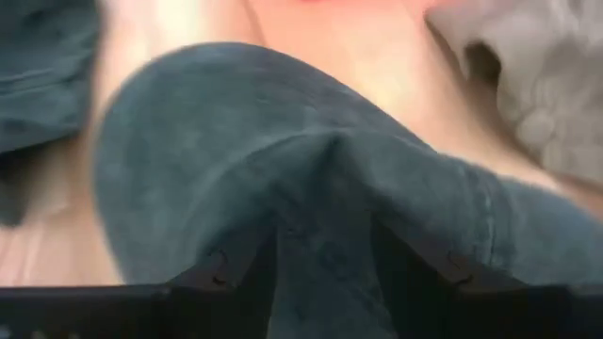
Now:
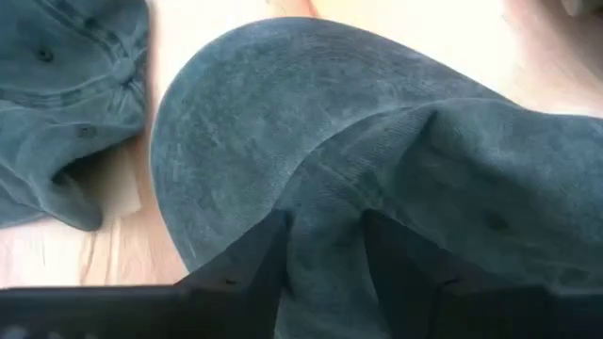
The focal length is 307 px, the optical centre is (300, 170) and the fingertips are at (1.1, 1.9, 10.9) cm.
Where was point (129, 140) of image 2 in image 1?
[65, 141]
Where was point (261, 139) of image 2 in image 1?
[194, 150]
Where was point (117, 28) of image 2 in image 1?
[65, 25]
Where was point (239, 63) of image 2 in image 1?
[184, 79]
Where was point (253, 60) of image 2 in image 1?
[197, 78]
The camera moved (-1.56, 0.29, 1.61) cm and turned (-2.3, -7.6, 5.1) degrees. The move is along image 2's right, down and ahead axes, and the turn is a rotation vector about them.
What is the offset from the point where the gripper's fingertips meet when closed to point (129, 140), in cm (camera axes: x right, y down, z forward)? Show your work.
Same point in image 1: (65, 141)
Lens distortion: small
With the camera's turn undone = (65, 141) rotated by (2.3, 7.6, -5.1) degrees = (121, 149)
Disparity in y = 149 − 140 = 9 px, too small to triangulate
Depth ≈ 18.9 cm
Right of the camera = (x − centre x) × depth / focal length = (129 − 300) × 18.9 / 307 = -10.5 cm
Down from the camera = (y − centre y) × depth / focal length = (140 − 170) × 18.9 / 307 = -1.8 cm
Offset = (right, down, depth) − fingertips = (-10.5, -1.8, 18.9) − (1.1, 1.9, 10.9) = (-11.6, -3.7, 8.0) cm
Would closing now pinch that exact spot? no
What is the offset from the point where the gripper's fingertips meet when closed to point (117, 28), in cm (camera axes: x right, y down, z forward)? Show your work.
Same point in image 1: (65, 25)
Lens distortion: small
With the camera's turn undone = (65, 25) rotated by (2.3, 7.6, -5.1) degrees = (109, 42)
Disparity in y = 42 − 28 = 14 px
Pixels from centre = 42 − 170 = -128 px
Depth = (focal length × move down − pixels from centre × move ahead) / disparity = (307 × 0.29 − (-128) × 1.61) / 14 = (89.03 − (-206.08)) / 14 = 295.11 / 14 = 21.1 cm
Right of the camera ≈ -12.8 cm
Down from the camera ≈ -9.9 cm
Offset = (right, down, depth) − fingertips = (-12.8, -9.9, 21.1) − (1.1, 1.9, 10.9) = (-13.9, -11.8, 10.2) cm
Would closing now pinch that exact spot? no
